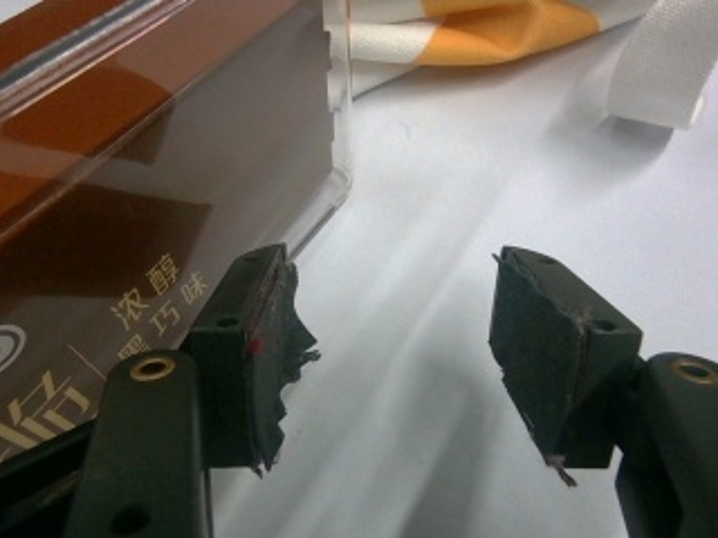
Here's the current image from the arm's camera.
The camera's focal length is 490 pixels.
Could you estimate how far the brown chocolate box located at (41, 225) is from the camera? Use millimetres. Leave out the unit. 69
Depth to pixel (550, 50), please. Use millimetres. Leave out the unit. 194
The tote strap located at (667, 68): more than 200 millimeters from the lens or not? Write 1 for yes and 0 for no. 0
